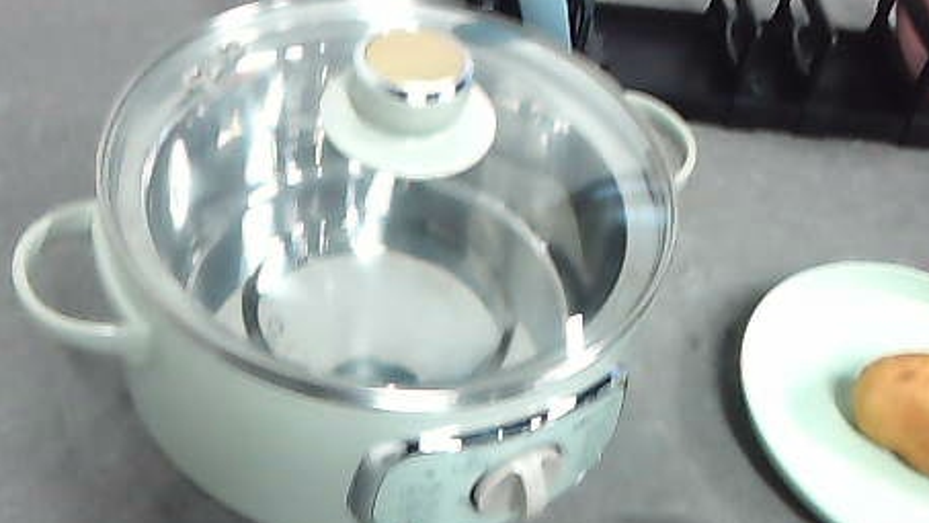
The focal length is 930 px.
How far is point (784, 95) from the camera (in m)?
0.68
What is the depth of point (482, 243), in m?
0.51
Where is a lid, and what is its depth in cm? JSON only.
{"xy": [493, 251], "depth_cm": 51.2}
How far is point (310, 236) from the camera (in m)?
0.49
